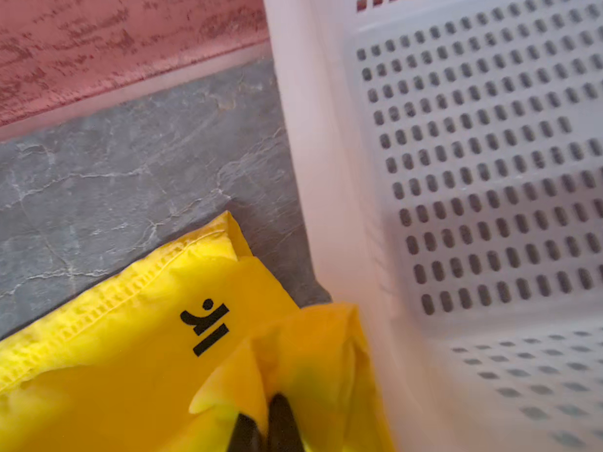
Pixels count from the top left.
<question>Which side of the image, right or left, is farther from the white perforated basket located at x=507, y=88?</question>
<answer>left</answer>
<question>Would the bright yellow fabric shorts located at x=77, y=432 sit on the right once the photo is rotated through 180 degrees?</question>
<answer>yes</answer>
